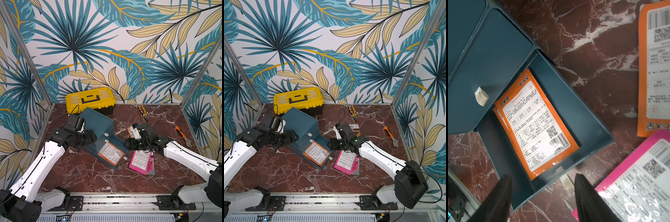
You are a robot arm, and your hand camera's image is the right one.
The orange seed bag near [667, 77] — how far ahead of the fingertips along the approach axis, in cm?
9.8
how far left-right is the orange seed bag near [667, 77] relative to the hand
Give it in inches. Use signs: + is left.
-6.3
